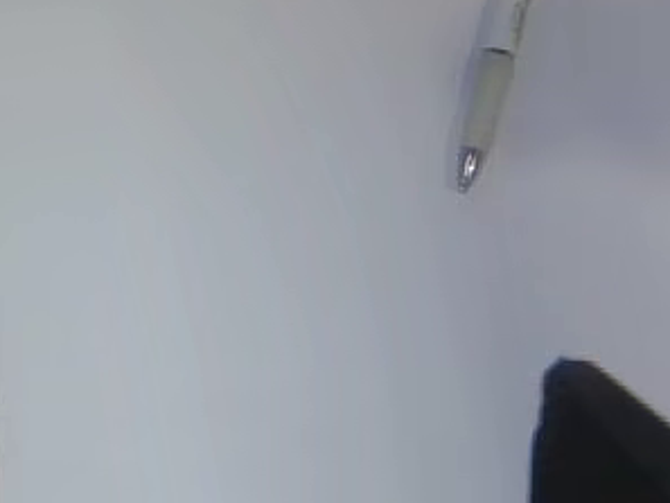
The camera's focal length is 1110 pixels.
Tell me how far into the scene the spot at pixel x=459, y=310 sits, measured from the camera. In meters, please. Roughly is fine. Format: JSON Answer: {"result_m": 0.41}
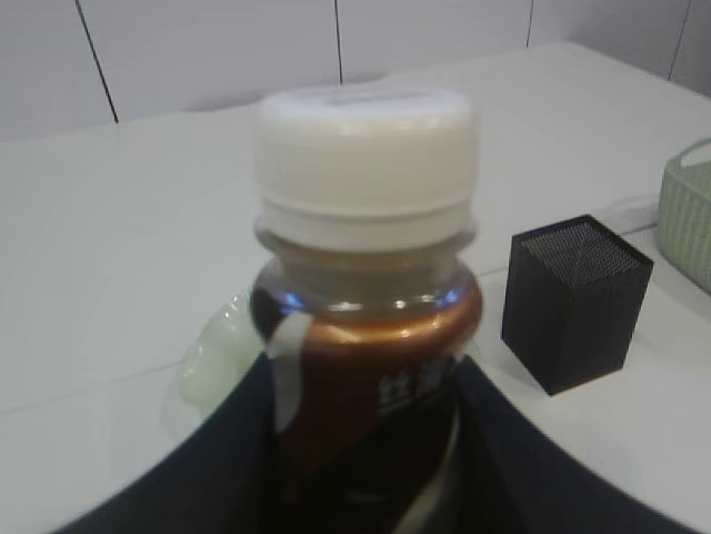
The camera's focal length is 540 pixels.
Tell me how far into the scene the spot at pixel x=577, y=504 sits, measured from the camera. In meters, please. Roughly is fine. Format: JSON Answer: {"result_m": 0.07}
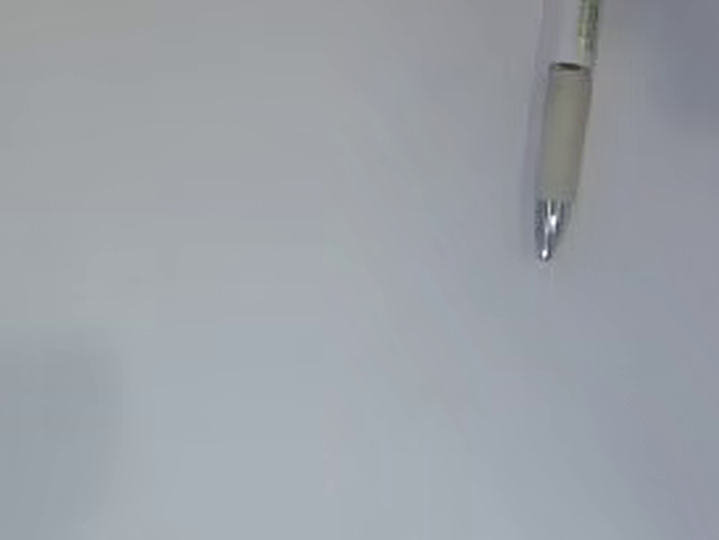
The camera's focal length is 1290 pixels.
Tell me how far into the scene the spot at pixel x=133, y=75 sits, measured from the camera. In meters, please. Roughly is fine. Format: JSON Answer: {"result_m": 0.39}
